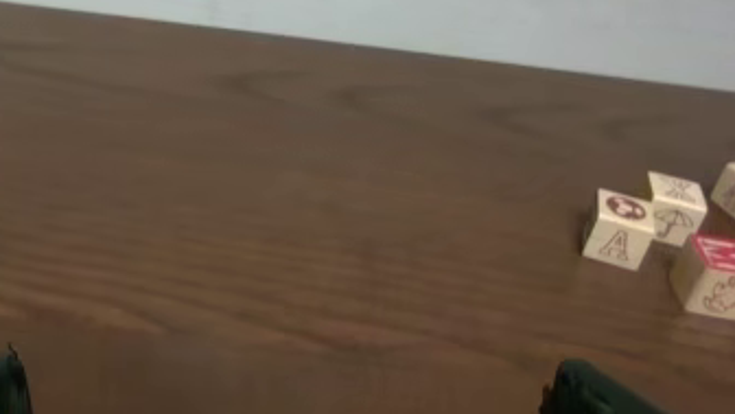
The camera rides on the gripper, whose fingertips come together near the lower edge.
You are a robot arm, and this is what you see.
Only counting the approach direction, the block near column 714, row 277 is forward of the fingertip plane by 22.0 cm.
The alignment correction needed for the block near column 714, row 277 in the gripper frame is 21.5 cm to the right and 14.5 cm down.
